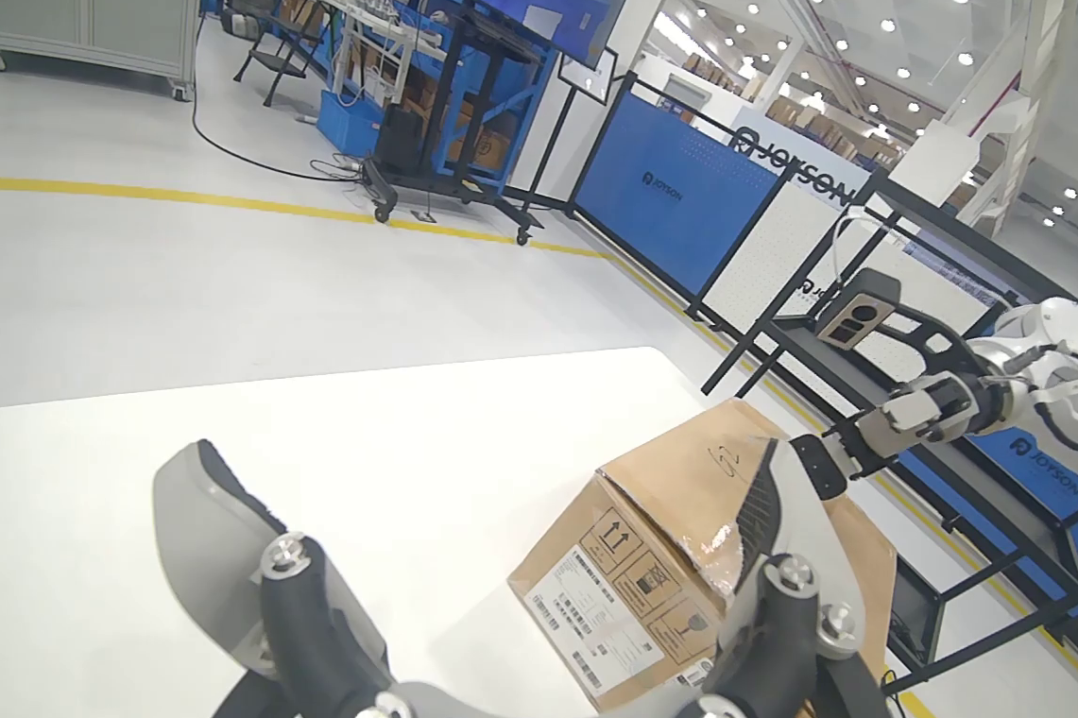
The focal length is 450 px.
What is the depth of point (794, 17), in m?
4.253
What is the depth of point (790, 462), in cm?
11.6
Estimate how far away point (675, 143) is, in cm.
322.7
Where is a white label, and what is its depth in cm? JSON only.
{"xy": [579, 610], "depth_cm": 35.8}
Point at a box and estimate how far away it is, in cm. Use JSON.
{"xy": [646, 548], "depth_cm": 30.4}
